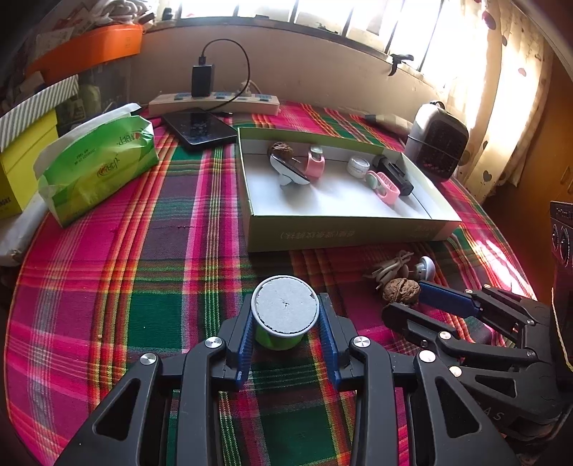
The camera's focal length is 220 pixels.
> i need the depth for the power strip at (215, 102)
12.8 in
> Checking: how far is the small green cup at (285, 315) from my camera right now?
3.9 in
> I'd like to know the distance between the dark phone at (201, 129) and the small green cup at (285, 315).
10.7 in
> Is the dark phone at (201, 129) nearer the camera than the spot at (285, 405), or is it the reverse?
The spot at (285, 405)
> What's the distance from my viewpoint to the spot at (356, 191)?
9.4 in
